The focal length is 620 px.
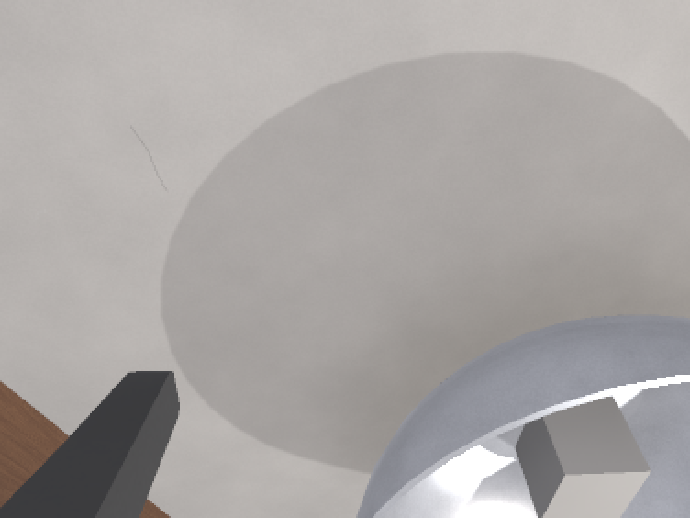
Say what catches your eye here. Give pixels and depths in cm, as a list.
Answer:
- cube (580, 463): 24.1 cm
- bowl (487, 500): 29.8 cm

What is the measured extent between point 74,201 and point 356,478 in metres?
0.187

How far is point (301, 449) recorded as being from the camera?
0.281 metres

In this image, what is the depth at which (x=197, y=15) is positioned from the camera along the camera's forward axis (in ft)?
0.516

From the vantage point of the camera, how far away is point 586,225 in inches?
8.28

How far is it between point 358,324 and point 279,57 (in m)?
0.106

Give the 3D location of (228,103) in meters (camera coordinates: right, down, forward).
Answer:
(-0.032, -0.043, 0.173)

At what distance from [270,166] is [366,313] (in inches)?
2.79

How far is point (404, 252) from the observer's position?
0.696 feet

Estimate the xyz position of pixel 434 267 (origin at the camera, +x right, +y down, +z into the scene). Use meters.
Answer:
(0.032, 0.003, 0.218)

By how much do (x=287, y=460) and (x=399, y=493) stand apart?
10.9 centimetres

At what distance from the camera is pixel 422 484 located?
10.89 inches

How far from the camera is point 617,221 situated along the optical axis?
0.210 meters

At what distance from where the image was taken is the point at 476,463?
0.950 feet

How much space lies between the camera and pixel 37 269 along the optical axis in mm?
205
